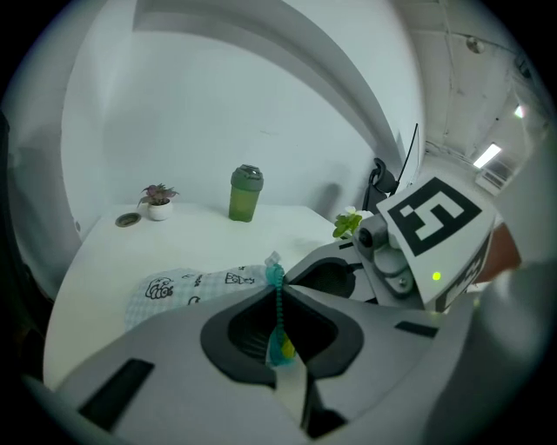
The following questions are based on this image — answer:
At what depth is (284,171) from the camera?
611mm

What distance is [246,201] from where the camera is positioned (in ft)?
1.131

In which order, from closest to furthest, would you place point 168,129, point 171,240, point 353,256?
point 353,256 < point 171,240 < point 168,129

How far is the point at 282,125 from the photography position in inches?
19.08

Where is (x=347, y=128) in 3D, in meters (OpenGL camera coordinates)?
(0.435, 0.577, -0.661)

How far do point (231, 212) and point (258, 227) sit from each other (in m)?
0.091

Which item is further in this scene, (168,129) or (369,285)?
(168,129)

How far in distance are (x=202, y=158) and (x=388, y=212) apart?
0.523 meters

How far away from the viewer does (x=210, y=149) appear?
1.318 feet

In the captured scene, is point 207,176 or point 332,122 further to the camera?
point 332,122

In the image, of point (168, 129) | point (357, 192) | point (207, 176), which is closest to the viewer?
point (168, 129)

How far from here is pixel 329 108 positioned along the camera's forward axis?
0.533 m

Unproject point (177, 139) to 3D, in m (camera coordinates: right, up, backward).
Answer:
(-0.326, 0.266, -0.327)

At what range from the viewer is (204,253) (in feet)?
0.762

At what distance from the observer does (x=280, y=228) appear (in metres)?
0.411

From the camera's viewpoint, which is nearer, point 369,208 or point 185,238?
point 185,238

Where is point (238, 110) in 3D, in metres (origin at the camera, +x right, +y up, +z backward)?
(-0.140, 0.391, -0.375)

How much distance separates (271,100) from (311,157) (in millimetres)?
343

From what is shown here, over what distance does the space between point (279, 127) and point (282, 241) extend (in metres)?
0.469

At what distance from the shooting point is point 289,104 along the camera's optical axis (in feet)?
1.456

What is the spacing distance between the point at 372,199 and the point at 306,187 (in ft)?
1.184

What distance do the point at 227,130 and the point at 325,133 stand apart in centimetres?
51.2

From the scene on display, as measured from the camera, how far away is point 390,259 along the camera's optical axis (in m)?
0.080
